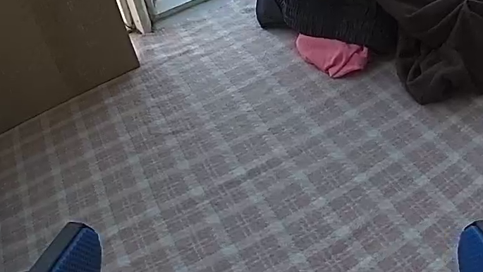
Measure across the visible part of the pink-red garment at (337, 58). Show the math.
Real size ≈ 9.4 cm
Endpoints: (298, 52), (367, 64)
Size in pixels = sqrt((367 - 298)^2 + (64 - 52)^2) = 70 px
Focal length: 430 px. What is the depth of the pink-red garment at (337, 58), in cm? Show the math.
Distance from the camera = focal length * real size / size in pixels = 430 * 9.4 / 70 = 57.7 cm
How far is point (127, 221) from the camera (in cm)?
41.0
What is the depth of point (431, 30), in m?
0.49
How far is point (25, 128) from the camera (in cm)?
52.9
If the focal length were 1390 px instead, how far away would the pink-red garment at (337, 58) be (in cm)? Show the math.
Distance from the camera = focal length * real size / size in pixels = 1390 * 9.4 / 70 = 186.7 cm
